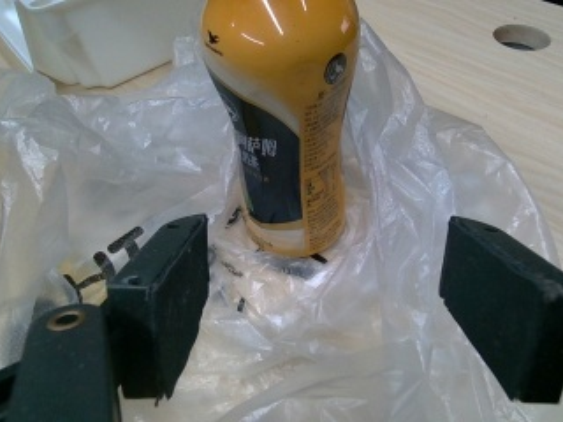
More than 340 millimetres between the camera and the orange bottle at column 289, row 113? Write 1 for yes and 0 for no. -> 0
Which one is farther, camera-wise: the point at column 544, row 308 or the point at column 206, row 206? -> The point at column 206, row 206.
Not the pixel distance, the real one: how far is the point at column 537, row 115 from the orange bottle at column 289, row 113? -> 238 millimetres.
